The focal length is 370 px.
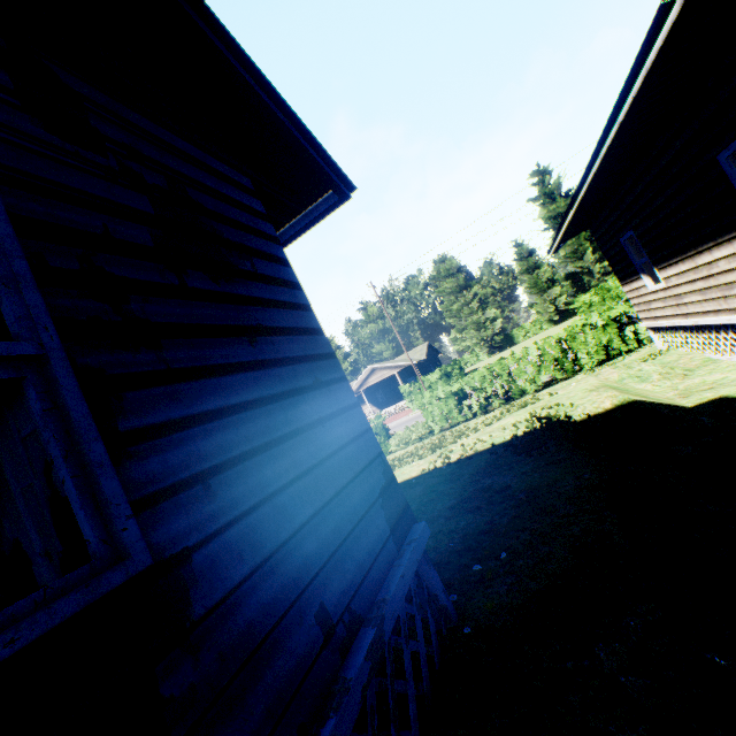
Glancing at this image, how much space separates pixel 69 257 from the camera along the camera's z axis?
1.51 meters

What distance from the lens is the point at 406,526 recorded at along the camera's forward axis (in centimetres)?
290

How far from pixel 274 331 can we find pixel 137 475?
4.57ft

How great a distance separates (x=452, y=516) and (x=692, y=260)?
6962 mm

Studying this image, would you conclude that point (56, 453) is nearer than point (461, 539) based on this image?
Yes

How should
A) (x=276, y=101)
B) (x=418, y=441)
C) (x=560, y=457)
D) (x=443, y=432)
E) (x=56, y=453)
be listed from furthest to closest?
(x=418, y=441), (x=443, y=432), (x=560, y=457), (x=276, y=101), (x=56, y=453)

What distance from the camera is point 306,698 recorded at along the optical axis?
1504 millimetres

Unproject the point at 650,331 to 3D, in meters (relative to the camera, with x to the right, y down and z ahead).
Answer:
(8.73, -1.12, 11.38)

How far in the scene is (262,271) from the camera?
281 centimetres

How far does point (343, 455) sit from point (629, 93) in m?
5.08

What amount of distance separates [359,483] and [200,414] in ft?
4.23

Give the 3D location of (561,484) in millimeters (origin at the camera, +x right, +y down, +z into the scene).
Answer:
(2248, 1354, 4270)

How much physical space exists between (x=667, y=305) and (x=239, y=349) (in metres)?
10.9

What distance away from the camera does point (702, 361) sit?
8648mm

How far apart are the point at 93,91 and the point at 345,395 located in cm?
246

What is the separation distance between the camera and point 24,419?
15.3 feet

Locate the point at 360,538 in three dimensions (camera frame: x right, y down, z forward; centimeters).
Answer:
(-5, 107, 231)

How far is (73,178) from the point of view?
170 cm

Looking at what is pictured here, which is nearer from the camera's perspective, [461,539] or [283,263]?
[283,263]

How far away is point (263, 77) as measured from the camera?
3.05 m

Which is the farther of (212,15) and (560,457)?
(560,457)

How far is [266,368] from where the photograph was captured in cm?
229

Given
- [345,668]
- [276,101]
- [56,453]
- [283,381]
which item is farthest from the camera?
[276,101]
